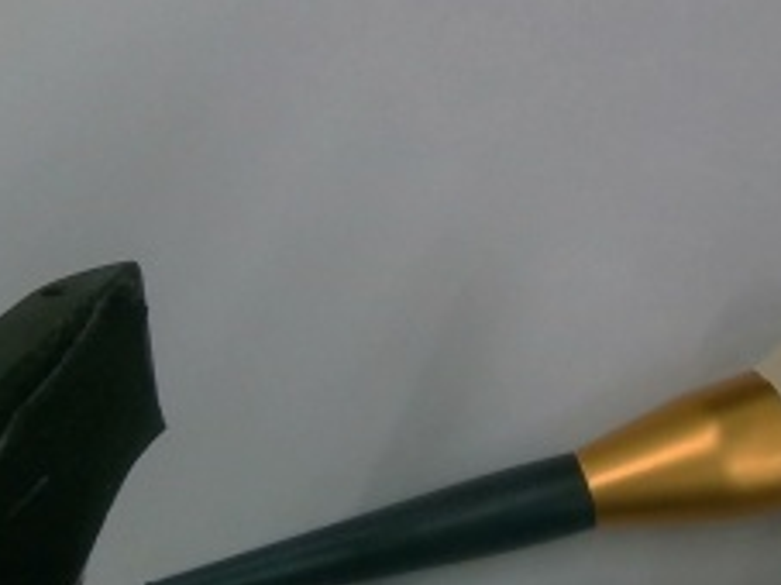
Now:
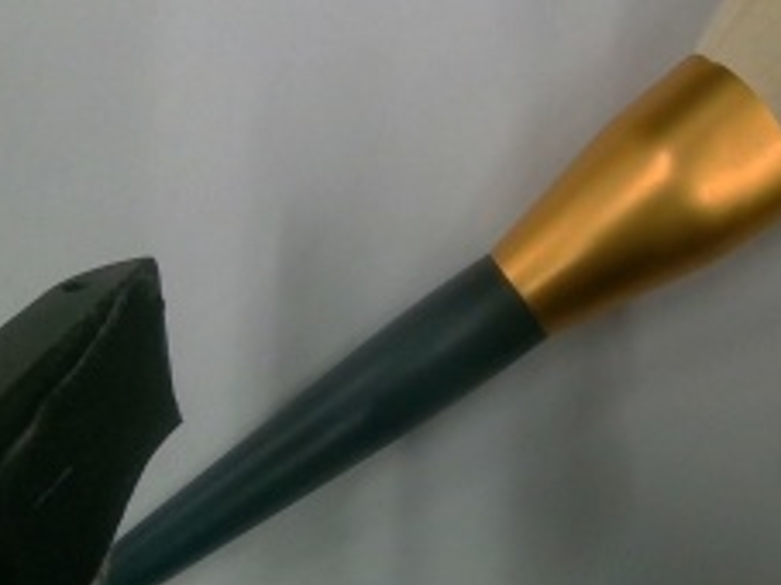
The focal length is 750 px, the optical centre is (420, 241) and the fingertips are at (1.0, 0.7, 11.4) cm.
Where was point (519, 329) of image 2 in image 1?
[574, 511]
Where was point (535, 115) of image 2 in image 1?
[630, 375]
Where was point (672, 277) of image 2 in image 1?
[698, 522]
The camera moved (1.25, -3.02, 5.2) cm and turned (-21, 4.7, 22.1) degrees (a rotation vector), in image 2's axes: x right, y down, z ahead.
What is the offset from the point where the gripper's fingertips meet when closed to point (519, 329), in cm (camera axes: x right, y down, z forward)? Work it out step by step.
Same point in image 1: (574, 511)
Lens distortion: small
Without the rotation = (574, 511) rotated by (21, -4.7, -22.1) degrees = (540, 169)
Shift in y = 169 − 329 = -160 px
Pixels from centre = 169 − 241 = -72 px
Depth = (focal length × move down − pixels from centre × move ahead) / shift = (750 × (-3.02) − (-72) × 5.2) / (-160) = (-2265 − (-374.4)) / (-160) = -1890.6 / (-160) = 11.8 cm
Right of the camera = (x − centre x) × depth / focal length = (519 − 420) × 11.8 / 750 = 1.6 cm
Down from the camera = (y − centre y) × depth / focal length = (329 − 241) × 11.8 / 750 = 1.4 cm
From the fingertips = (right, down, depth) − fingertips = (1.6, 1.4, 11.8) − (1.0, 0.7, 11.4) = (0.6, 0.7, 0.4) cm
Between the fingers? yes
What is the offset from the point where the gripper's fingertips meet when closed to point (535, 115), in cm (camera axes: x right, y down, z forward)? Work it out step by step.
Same point in image 1: (630, 375)
Lens distortion: small
Without the rotation = (630, 375) rotated by (21, -4.7, -22.1) degrees = (551, 26)
Shift in y = 26 − 115 = -89 px
Pixels from centre = 26 − 241 = -215 px
Depth = (focal length × move down − pixels from centre × move ahead) / shift = (750 × (-3.02) − (-215) × 5.2) / (-89) = (-2265 − (-1118)) / (-89) = -1147 / (-89) = 12.9 cm
Right of the camera = (x − centre x) × depth / focal length = (535 − 420) × 12.9 / 750 = 2.0 cm
Down from the camera = (y − centre y) × depth / focal length = (115 − 241) × 12.9 / 750 = -2.2 cm
From the fingertips = (right, down, depth) − fingertips = (2.0, -2.2, 12.9) − (1.0, 0.7, 11.4) = (1.0, -2.9, 1.5) cm
Between the fingers? no
